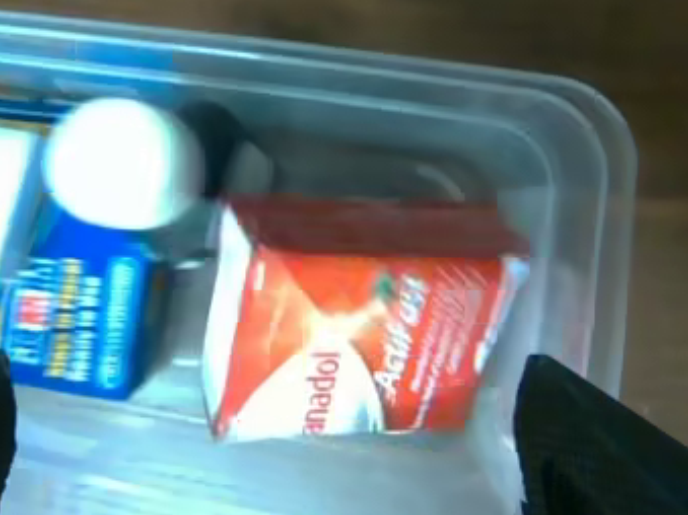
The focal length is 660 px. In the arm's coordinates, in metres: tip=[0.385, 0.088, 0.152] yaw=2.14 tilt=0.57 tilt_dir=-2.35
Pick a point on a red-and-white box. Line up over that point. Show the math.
Red-and-white box: at (362, 311)
Going straight down, the gripper lands at: (310, 331)
Error right in the picture ≈ 0.015 m
Error up in the picture ≈ 0.006 m
Picture right, in the arm's axes = (cos(yaw), sin(yaw)) = (cos(2.14), sin(2.14)) = (-0.539, 0.842)
Picture up, in the arm's axes = (-sin(yaw), cos(yaw)) = (-0.842, -0.539)
Move = error right · picture right + error up · picture up = 0.015 · (-0.539, 0.842) + 0.006 · (-0.842, -0.539) = (-0.013, 0.009) m
New position = tip + move = (0.385, 0.088) + (-0.013, 0.009) = (0.372, 0.097) m
Distance to move = √((-0.013)² + 0.009²) = 0.016 m
Lined up to begin with (within 0.02 m)? 0.016 < 0.02, so yes
